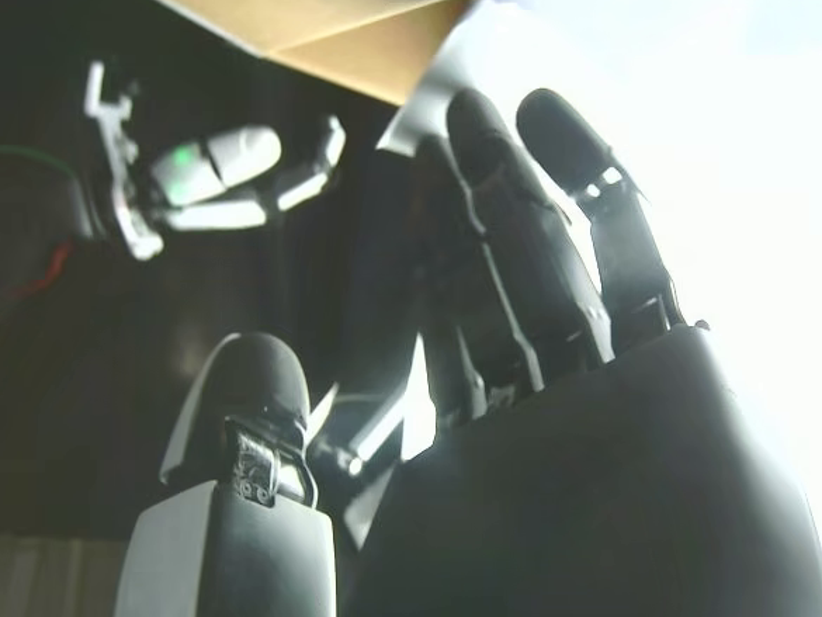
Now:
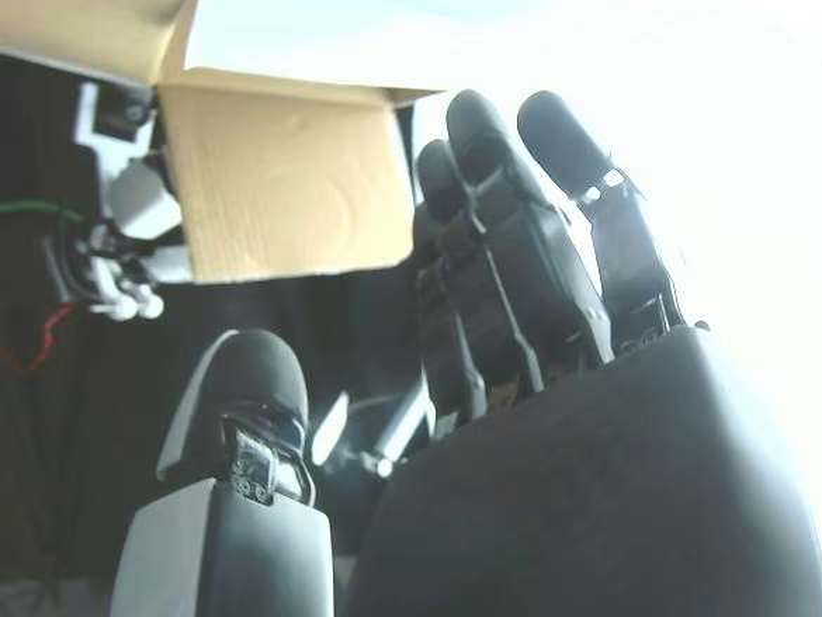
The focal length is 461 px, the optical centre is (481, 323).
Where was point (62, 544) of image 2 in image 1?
out of view
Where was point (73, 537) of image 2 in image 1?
out of view
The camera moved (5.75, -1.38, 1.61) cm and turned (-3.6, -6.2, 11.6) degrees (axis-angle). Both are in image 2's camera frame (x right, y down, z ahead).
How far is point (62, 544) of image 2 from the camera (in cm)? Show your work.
In image 1: out of view, so can't triangulate
Depth by eye ≈ 81.7 cm
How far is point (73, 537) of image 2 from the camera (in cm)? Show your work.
In image 1: out of view, so can't triangulate
Depth by eye ≈ 81.3 cm
